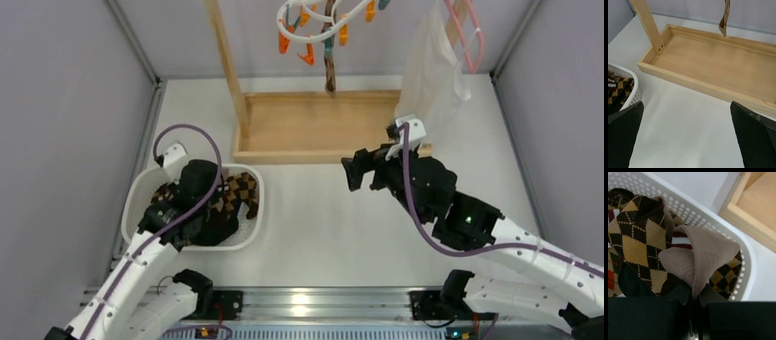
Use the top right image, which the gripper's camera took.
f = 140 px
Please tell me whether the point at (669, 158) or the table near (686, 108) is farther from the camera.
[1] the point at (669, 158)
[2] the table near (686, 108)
[2]

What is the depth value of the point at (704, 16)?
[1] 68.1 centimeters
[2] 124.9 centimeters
[1]

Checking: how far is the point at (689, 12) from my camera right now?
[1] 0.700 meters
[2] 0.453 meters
[1]

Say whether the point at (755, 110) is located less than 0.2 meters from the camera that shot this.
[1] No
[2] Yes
[1]

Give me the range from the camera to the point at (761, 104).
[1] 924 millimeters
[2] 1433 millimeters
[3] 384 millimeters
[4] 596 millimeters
[3]

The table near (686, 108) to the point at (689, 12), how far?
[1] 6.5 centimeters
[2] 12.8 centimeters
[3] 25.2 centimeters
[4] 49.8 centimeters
[4]

